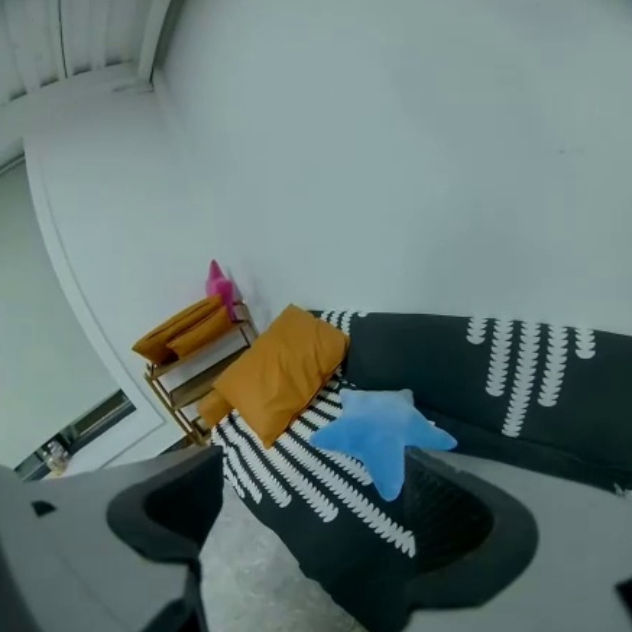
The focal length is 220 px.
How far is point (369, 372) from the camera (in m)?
0.77
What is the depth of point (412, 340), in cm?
61.0
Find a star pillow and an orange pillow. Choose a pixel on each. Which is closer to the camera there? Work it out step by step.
Star pillow: pixel (379, 428), depth ≈ 46.1 cm
Orange pillow: pixel (278, 368), depth ≈ 79.1 cm
Comparison: 46.1 < 79.1
Closer: star pillow
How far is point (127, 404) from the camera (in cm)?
138.3
